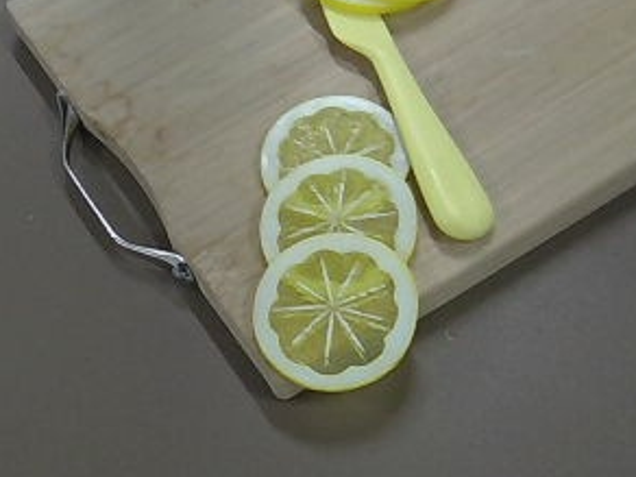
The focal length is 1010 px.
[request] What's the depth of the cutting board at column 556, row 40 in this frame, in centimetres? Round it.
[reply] about 43 centimetres
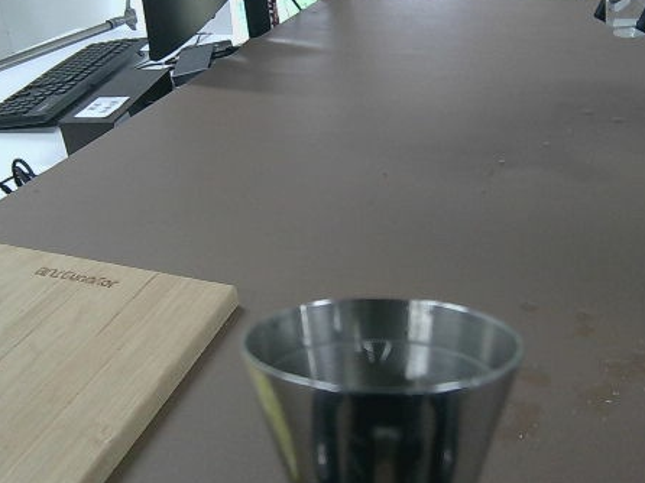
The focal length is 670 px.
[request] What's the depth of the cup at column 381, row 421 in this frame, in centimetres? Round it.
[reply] about 10 centimetres
